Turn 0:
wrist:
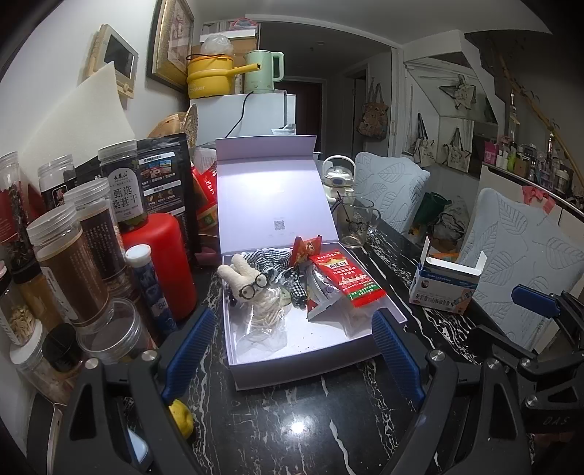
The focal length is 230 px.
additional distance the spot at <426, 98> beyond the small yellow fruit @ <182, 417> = 56 inches
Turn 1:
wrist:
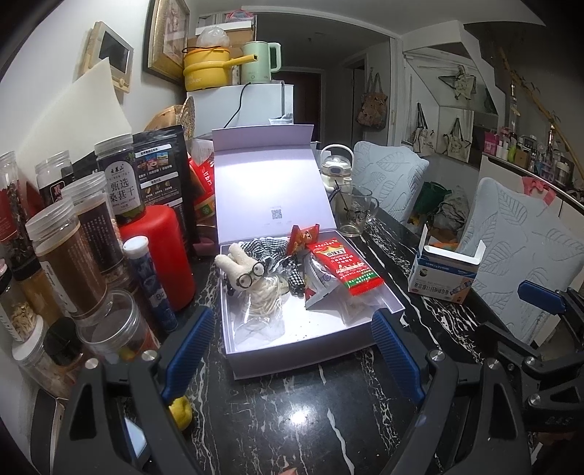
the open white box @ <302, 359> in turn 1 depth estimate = 9 inches
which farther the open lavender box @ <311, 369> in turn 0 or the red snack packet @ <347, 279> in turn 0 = the red snack packet
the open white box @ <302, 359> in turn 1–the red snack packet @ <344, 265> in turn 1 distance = 6 inches
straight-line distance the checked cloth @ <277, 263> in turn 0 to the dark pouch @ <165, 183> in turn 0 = 10 inches
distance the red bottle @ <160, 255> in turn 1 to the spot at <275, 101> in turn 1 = 37 inches
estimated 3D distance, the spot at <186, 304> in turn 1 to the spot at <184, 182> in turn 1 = 9 inches
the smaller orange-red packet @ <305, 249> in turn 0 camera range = 15 inches
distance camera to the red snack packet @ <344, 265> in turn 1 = 13 inches
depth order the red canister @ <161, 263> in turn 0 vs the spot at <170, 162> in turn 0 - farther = the spot at <170, 162> in turn 0
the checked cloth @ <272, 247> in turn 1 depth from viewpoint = 15 inches
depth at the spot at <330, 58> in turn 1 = 93 inches
